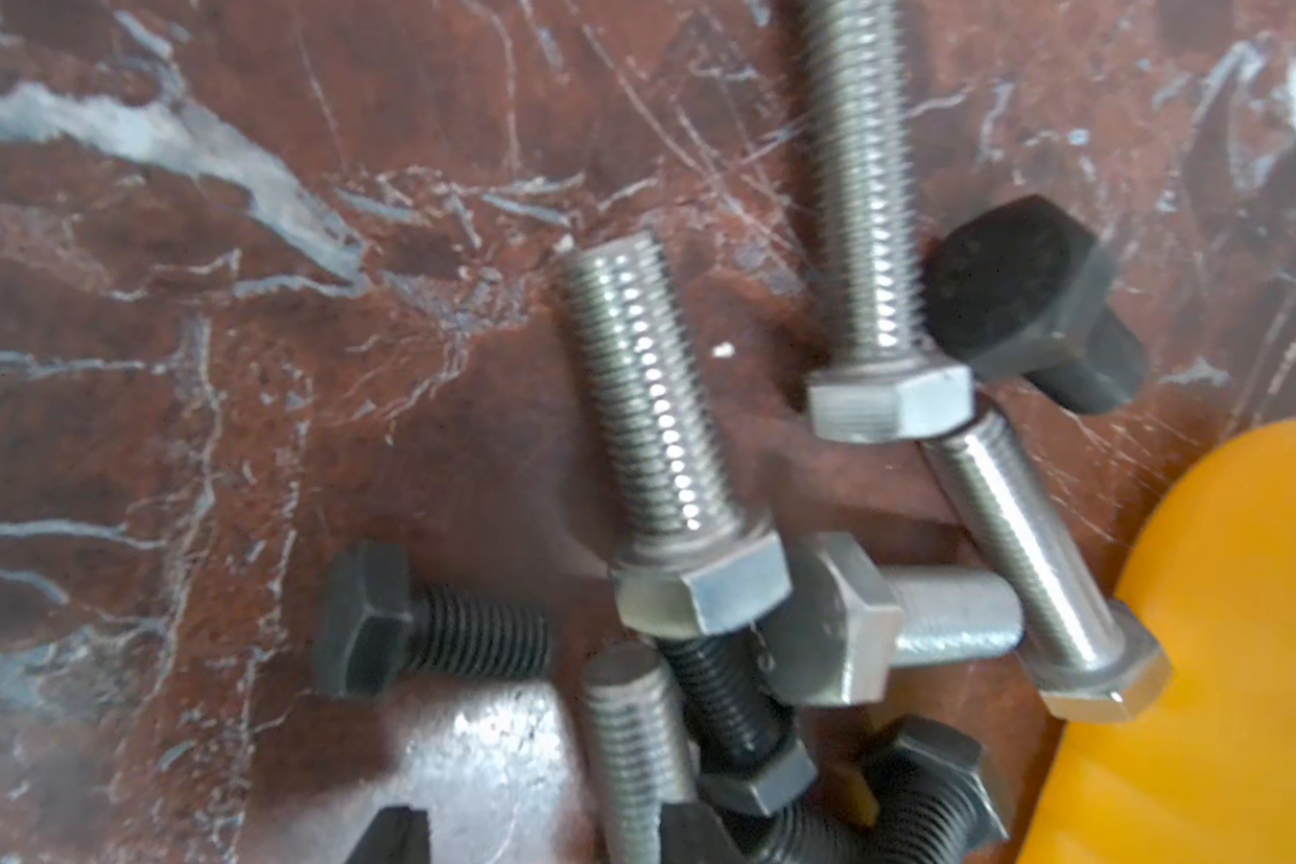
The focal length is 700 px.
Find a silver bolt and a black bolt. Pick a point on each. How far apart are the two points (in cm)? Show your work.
Silver bolt: pixel (704, 575), depth: about 9.1 cm
Black bolt: pixel (1017, 275), depth: about 10.6 cm
Gap across the image: about 6.4 cm
Depth gap = 10.6 - 9.1 = 1.5 cm
Straight-line distance = sqrt(gap across the image^2 + depth gap^2) = sqrt(6.4^2 + 1.5^2) = 6.6 cm
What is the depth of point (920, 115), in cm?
11.4
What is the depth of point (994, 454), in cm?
11.7
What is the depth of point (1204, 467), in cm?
14.3
